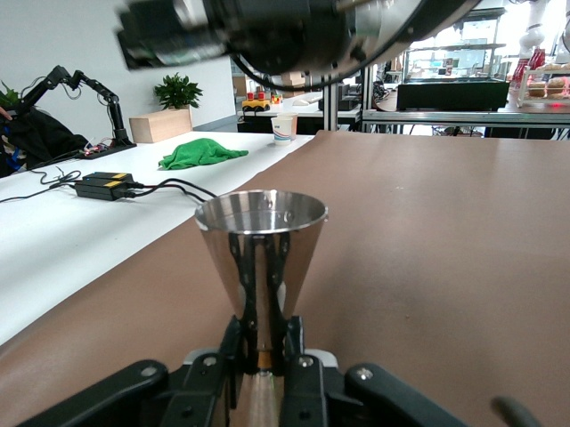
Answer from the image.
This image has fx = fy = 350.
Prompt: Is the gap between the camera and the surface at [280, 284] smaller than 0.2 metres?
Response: Yes.

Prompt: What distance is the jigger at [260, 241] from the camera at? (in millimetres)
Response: 111 millimetres.

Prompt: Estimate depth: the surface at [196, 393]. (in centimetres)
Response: 9.6 centimetres.

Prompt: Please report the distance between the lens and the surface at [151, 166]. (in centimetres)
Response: 95.1 centimetres.

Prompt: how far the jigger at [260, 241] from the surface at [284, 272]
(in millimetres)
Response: 16 millimetres.

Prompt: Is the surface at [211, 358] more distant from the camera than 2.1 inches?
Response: Yes.

